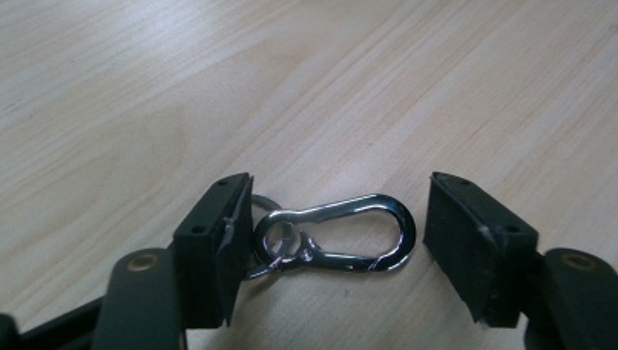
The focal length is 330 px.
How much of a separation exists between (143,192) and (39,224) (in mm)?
35

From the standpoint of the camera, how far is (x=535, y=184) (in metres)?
0.120

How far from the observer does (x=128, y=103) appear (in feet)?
0.435

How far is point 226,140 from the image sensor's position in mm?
126

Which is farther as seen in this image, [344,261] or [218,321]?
[344,261]

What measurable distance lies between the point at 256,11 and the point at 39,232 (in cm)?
12.6

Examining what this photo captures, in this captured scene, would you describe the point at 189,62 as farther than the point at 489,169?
Yes

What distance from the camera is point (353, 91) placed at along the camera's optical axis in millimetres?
137

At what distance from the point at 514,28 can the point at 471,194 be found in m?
0.118

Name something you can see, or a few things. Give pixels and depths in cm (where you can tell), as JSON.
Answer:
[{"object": "small split ring", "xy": [273, 240]}, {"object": "shiny silver metal carabiner clip", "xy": [342, 234], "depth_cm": 11.1}]

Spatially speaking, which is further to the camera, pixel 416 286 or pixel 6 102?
pixel 6 102

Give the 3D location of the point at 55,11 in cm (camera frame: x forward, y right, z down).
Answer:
(15.5, -11.8, -7.6)

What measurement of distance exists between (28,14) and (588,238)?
24.7 cm

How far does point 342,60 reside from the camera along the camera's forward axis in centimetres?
14.4

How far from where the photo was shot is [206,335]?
0.094m

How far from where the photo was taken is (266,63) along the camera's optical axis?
0.143 m

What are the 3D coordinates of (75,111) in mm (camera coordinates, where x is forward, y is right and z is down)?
(130, -92, -25)

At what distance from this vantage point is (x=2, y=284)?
0.102 meters
